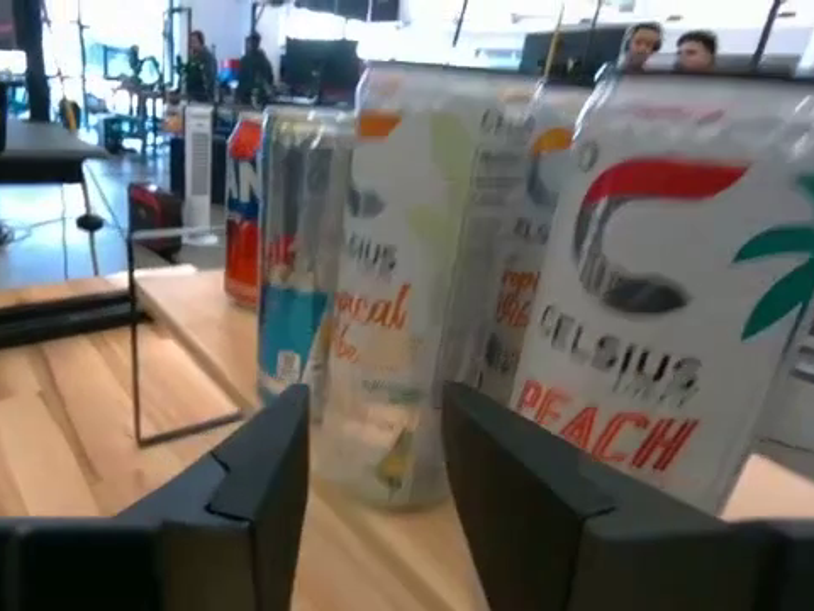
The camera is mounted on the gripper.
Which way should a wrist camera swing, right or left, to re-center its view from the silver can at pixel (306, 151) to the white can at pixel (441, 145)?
right
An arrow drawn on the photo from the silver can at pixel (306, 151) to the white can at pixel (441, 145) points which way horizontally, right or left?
right
